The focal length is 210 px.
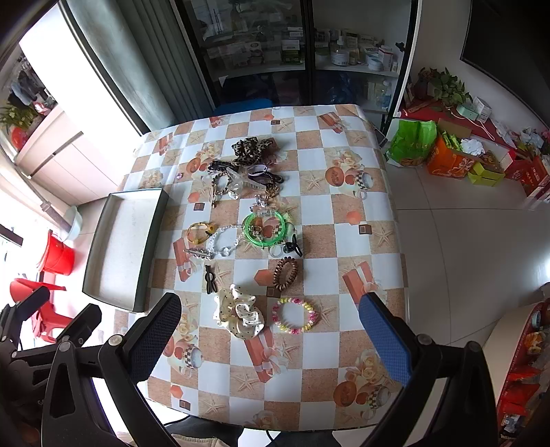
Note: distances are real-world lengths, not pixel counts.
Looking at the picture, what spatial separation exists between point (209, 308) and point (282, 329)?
0.458 feet

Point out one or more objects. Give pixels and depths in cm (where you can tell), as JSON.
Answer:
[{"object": "leopard scrunchie", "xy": [249, 147], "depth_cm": 45.2}, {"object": "empty grey tray", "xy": [120, 241], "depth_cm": 44.7}, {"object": "pastel bead bracelet", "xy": [295, 316]}, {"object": "brown coil tie", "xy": [286, 274]}, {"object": "cream dotted scrunchie", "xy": [238, 314], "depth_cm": 32.8}, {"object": "green bangle", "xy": [264, 229]}]

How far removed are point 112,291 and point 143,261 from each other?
142 mm

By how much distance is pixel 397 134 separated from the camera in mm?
907

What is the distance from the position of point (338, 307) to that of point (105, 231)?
61.1 centimetres

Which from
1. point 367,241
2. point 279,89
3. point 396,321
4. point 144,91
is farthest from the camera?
point 279,89

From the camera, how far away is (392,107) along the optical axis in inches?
32.82

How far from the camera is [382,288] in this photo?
32.9 cm

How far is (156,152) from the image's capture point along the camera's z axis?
561 mm

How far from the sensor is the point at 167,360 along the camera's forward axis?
1.103 feet

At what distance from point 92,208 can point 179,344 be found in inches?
65.80

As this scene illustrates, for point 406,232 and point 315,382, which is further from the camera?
point 406,232

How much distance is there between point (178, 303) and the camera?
11.0 cm

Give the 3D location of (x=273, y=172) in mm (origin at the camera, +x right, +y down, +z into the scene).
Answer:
(8, -139, 462)

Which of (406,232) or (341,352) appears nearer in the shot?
(341,352)

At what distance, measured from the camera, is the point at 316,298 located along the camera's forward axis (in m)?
0.35

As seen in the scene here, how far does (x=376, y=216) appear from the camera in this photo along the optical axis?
14.92 inches

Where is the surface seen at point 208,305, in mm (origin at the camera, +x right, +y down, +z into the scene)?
(-115, 134, 372)
